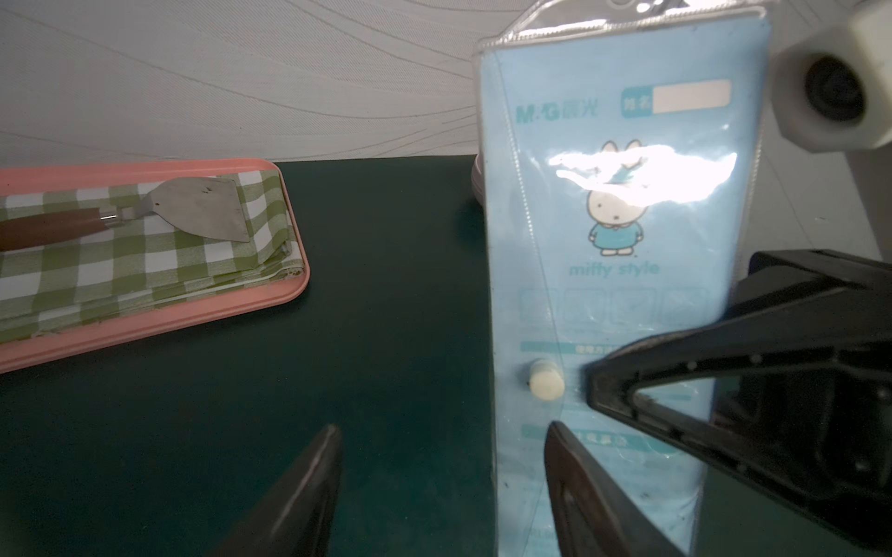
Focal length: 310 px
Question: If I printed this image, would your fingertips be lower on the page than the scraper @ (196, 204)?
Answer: Yep.

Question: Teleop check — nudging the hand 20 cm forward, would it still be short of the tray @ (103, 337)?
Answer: nope

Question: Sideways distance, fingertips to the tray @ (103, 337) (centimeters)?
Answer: Estimate: 27.9 cm to the left.

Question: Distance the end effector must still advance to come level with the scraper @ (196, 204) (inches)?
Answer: About 10.5 in along the axis.

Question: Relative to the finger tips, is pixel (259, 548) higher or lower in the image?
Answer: In the image, pixel (259, 548) appears lower than the finger tips.

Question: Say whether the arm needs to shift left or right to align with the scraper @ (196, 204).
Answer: Going by the photo, left.

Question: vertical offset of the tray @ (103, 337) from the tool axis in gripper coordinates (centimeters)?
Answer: Move 7.6 cm down.

